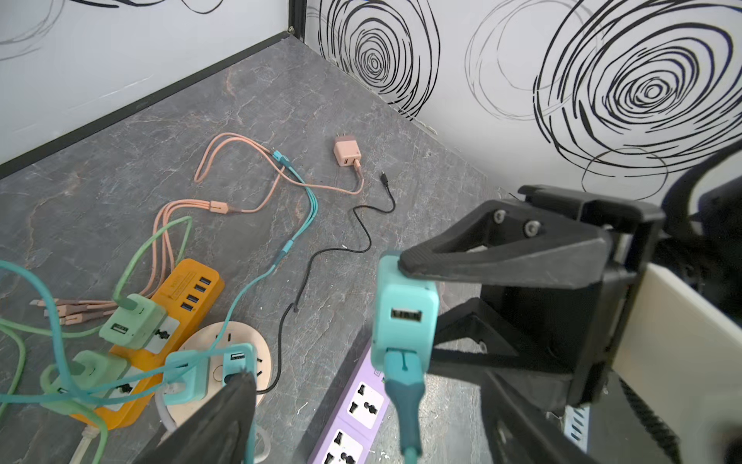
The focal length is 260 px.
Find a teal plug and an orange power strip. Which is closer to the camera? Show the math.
Teal plug: at (403, 317), depth ~ 10.8 cm
Orange power strip: at (192, 289), depth ~ 29.9 cm
Comparison: 10.8 < 29.9
Closer to the camera: teal plug
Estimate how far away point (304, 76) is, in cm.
55.1
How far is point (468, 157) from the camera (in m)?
0.635
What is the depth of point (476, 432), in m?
0.346
